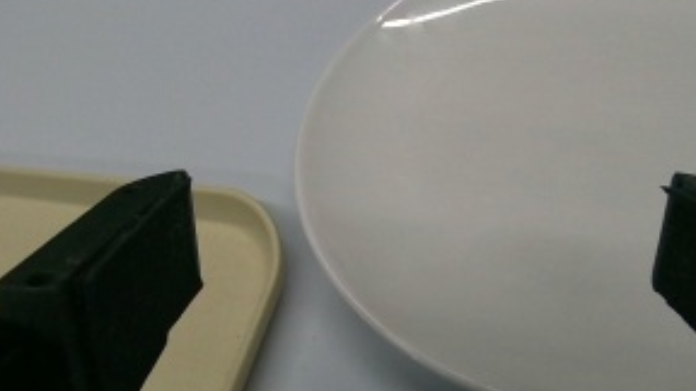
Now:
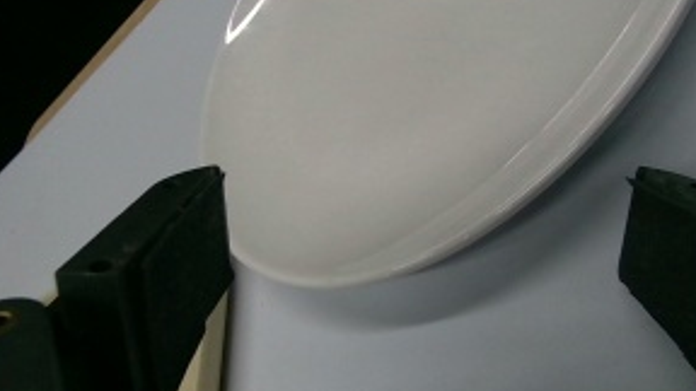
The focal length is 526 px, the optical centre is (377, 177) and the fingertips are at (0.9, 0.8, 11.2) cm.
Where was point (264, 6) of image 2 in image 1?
[442, 19]
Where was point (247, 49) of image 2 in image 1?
[396, 46]
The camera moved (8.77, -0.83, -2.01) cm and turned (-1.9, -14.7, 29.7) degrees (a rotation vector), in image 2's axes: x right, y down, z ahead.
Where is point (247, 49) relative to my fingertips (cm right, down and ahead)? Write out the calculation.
In image 1: (396, 46)
Lens distortion: small
With the camera's turn undone = (396, 46) rotated by (1.9, 14.7, -29.7) degrees = (454, -3)
Shift in x = 454 - 247 = 207 px
Pixels from centre = 454 - 377 = 77 px
Depth = (focal length * move right - pixels from centre * move ahead) / shift = (526 * 8.77 - 77 * (-2.01)) / 207 = (4613.02 - (-154.77)) / 207 = 4767.79 / 207 = 23.0 cm
Right of the camera = (x - centre x) * depth / focal length = (247 - 377) * 23.0 / 526 = -5.7 cm
Down from the camera = (y - centre y) * depth / focal length = (49 - 177) * 23.0 / 526 = -5.6 cm
Offset = (right, down, depth) - fingertips = (-5.7, -5.6, 23.0) - (0.9, 0.8, 11.2) = (-6.6, -6.4, 11.8) cm
If I closed now, would that point be between the fingertips? no
